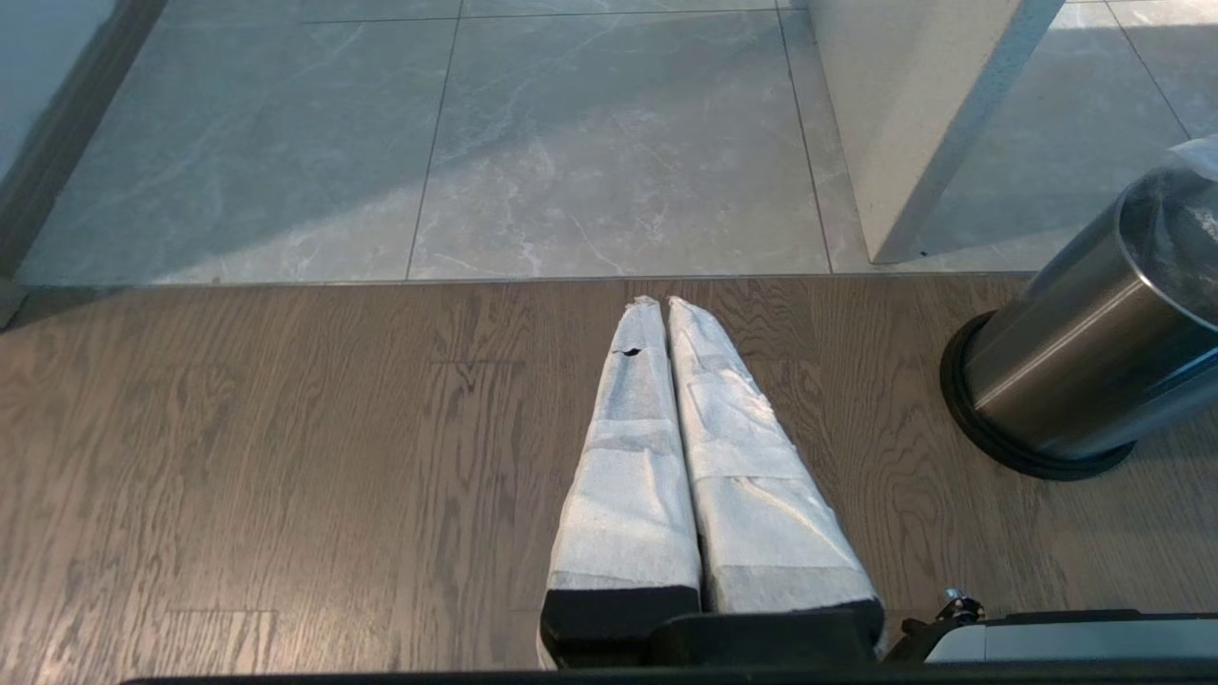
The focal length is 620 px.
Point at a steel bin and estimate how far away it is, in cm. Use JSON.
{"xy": [1076, 372], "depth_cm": 59.4}
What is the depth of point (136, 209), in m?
0.966
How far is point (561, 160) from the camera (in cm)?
99.2
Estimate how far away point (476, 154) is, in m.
1.002
